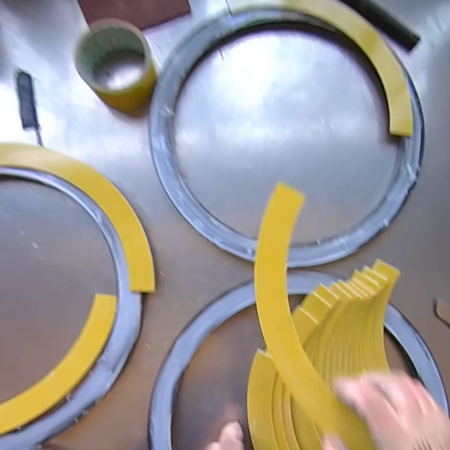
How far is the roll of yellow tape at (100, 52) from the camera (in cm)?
40.6
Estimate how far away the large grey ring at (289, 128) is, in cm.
41.8
